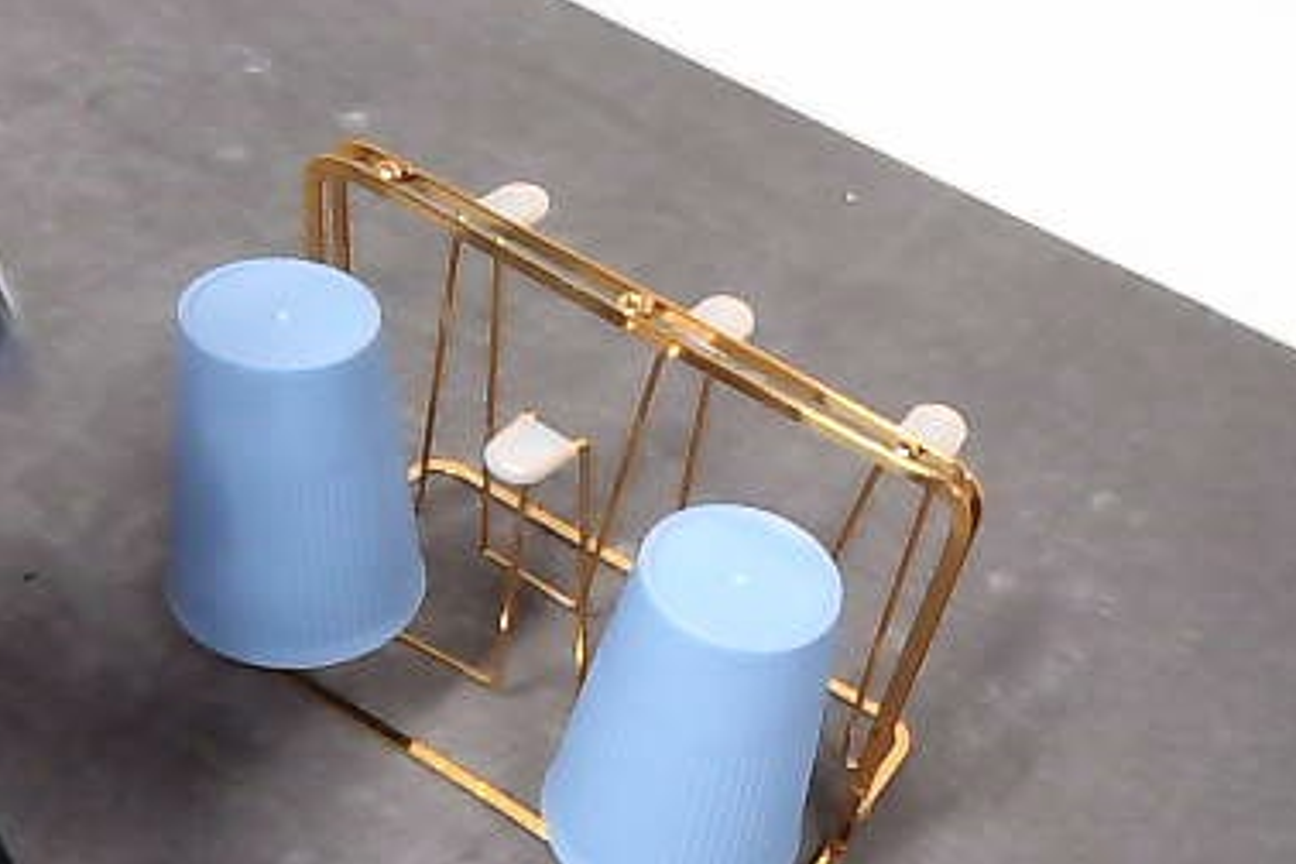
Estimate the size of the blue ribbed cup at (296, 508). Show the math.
Actual size ≈ 12.0 cm
Endpoints: (296, 262), (296, 666)
Size in the image = 666 − 262 = 404 px
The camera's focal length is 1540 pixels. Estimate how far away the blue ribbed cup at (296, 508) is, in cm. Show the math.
Distance from the camera = focal length × actual size ÷ size in the image = 1540 × 12.0 ÷ 404 = 45.7 cm
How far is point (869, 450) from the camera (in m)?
0.417
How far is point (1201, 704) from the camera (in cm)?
61.8
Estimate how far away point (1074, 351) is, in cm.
76.2
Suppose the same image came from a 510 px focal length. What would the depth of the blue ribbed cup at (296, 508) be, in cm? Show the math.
Distance from the camera = focal length × actual size ÷ size in the image = 510 × 12.0 ÷ 404 = 15.1 cm
